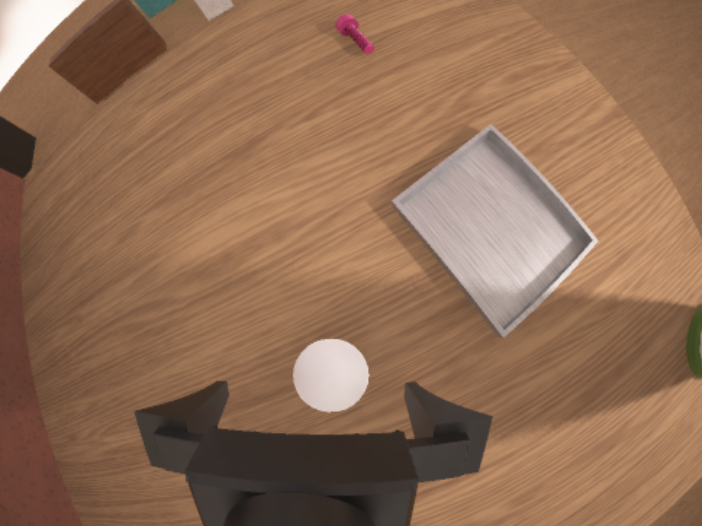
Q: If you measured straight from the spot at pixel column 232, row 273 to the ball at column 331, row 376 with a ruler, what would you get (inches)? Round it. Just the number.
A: 7
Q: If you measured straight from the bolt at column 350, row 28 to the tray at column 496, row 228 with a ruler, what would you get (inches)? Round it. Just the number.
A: 13
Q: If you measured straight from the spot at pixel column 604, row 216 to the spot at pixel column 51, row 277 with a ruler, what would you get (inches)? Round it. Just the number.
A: 32
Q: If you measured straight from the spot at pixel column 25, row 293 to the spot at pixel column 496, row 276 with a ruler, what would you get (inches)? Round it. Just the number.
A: 31
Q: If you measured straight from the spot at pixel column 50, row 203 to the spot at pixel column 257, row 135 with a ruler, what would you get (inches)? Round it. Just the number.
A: 19
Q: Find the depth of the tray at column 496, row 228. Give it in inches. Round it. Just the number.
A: 13
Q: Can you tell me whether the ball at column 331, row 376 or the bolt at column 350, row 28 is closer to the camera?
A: ball
